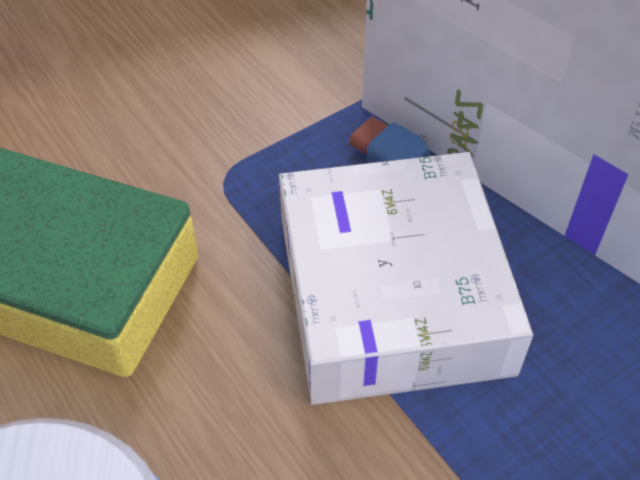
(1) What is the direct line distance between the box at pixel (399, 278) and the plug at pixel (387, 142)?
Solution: I get 3.0 in.
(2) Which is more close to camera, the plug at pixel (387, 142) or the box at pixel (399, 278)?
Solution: The nearer one is the box.
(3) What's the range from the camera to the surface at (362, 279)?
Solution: 11.1 in or so.
